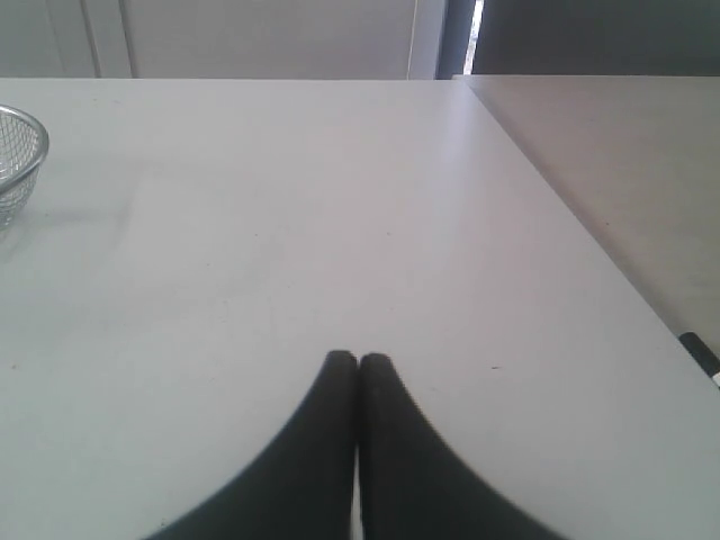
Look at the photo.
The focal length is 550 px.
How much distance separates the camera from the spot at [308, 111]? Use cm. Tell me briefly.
The depth at the spot at [308, 111] is 63.7 centimetres.
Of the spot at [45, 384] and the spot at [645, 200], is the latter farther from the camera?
yes
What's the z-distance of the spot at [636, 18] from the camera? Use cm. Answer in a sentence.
The image puts the spot at [636, 18] at a depth of 90.3 centimetres.
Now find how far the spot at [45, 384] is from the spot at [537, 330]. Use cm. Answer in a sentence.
From the spot at [537, 330] to the spot at [45, 384] it is 29.8 centimetres.
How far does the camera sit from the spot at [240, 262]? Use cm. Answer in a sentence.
The distance from the camera to the spot at [240, 262] is 40.9 centimetres.
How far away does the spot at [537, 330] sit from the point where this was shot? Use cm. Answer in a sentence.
The estimated depth of the spot at [537, 330] from the camera is 36.5 centimetres.
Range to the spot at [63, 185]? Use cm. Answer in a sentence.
The distance between the camera and the spot at [63, 185] comes out to 48.5 centimetres.
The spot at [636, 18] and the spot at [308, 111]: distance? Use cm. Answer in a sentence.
distance from the spot at [636, 18] to the spot at [308, 111] is roughly 60.9 centimetres
